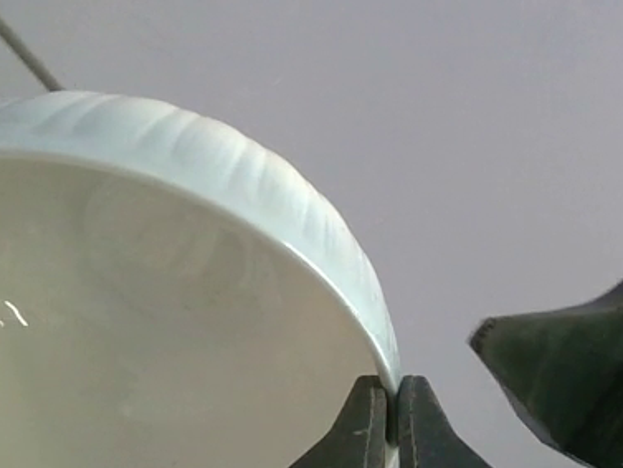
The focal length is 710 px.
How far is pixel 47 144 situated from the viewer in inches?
4.71

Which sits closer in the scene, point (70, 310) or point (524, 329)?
point (70, 310)

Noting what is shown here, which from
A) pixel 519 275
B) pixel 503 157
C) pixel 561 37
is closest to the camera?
pixel 561 37

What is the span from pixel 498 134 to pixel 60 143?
0.505 metres

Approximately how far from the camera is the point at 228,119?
2.032 feet

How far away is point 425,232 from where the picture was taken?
631 mm

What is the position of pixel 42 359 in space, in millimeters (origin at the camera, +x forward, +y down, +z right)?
(192, 33, -69)

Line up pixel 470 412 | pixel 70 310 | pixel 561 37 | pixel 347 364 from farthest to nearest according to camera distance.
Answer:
pixel 470 412 > pixel 561 37 > pixel 70 310 > pixel 347 364

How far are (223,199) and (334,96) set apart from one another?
488 mm

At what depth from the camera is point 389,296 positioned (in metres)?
0.663

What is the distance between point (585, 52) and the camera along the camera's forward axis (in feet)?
1.756

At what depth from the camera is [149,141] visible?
12.5 centimetres

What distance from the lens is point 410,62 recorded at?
1.883 ft

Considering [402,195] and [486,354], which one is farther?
[402,195]

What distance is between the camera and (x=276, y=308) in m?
0.181

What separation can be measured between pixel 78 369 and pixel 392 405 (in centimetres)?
10.2

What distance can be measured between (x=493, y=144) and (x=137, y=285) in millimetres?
447

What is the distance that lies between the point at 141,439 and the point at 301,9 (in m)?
0.443

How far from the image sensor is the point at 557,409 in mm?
275

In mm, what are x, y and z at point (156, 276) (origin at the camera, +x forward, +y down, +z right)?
(194, 12, -40)

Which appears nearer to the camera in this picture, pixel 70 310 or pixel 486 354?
pixel 70 310

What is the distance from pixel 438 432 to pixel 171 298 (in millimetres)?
109

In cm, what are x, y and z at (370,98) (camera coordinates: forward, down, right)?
(59.1, -11.0, 5.1)
